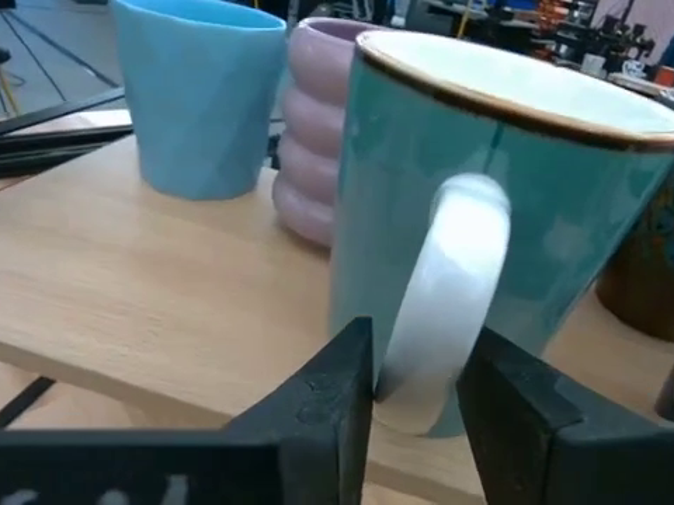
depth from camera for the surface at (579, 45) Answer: 262.4 centimeters
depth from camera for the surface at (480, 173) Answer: 9.1 centimeters
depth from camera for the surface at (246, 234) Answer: 25.3 centimeters
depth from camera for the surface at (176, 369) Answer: 17.3 centimeters
